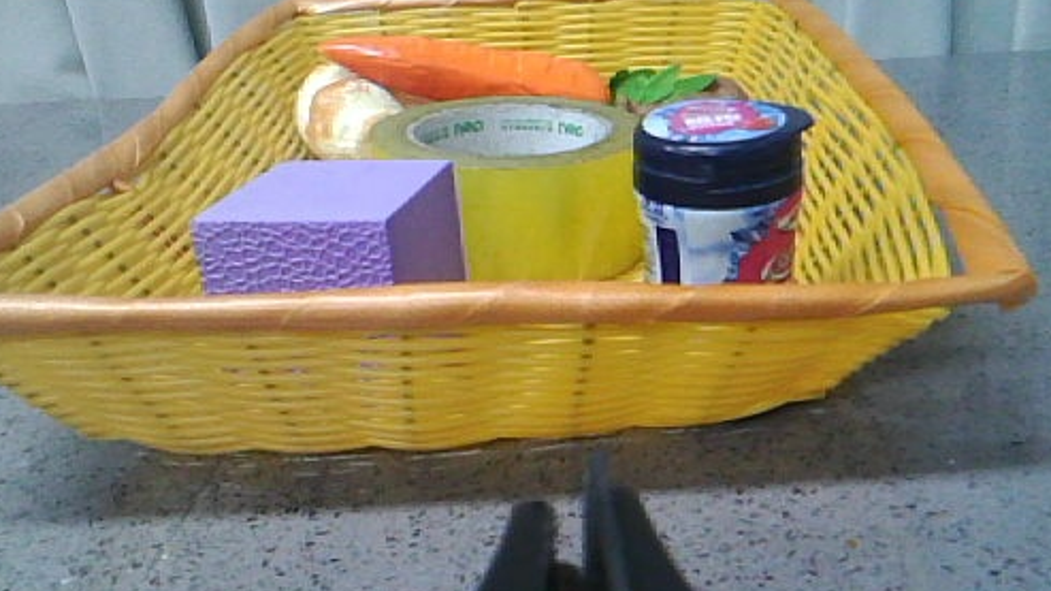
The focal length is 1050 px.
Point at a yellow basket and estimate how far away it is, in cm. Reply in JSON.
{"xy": [141, 333], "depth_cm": 25.2}
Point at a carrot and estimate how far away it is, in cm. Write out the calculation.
Position in the image: (425, 67)
Edge pixels: (346, 67), (593, 70)
Size in the image = √((593 - 346)² + (70 - 67)²) = 247 px
Actual size ≈ 12.1 cm
Distance = focal length × actual size / size in the image = 1050 × 12.1 / 247 = 51.4 cm
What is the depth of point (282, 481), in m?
0.30
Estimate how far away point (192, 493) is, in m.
0.30
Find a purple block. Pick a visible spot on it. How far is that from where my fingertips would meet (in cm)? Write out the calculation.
Where the fingertips would meet: pixel (585, 576), depth ≈ 11.7 cm
Purple block: pixel (305, 227), depth ≈ 29.0 cm
Forward = object depth - fingertip depth = 29.0 - 11.7 = 17.3 cm
Right of the fingertips ≈ -7.3 cm
Down from the fingertips ≈ -4.9 cm
Straight-line distance = √(forward² + right² + down²) = √(17.3² + (-7.3)² + (-4.9)²) = 19.4 cm
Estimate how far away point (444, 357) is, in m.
0.26
